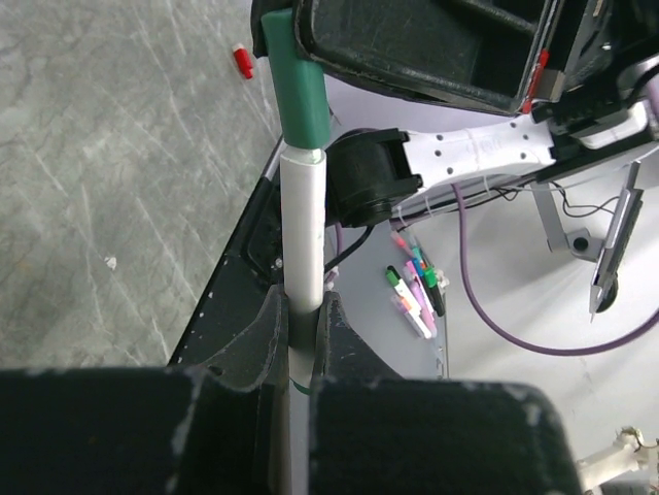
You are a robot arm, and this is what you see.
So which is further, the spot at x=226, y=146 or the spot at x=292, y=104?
The spot at x=226, y=146, it's more distant.
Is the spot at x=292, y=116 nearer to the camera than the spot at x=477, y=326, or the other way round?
The spot at x=292, y=116 sits closer.
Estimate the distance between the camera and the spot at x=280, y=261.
Close to 40 cm.
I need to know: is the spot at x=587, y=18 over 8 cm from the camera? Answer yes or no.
Yes
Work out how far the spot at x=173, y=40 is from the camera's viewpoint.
Looks like 39 cm.
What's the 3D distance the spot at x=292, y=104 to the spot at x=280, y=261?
~31 cm
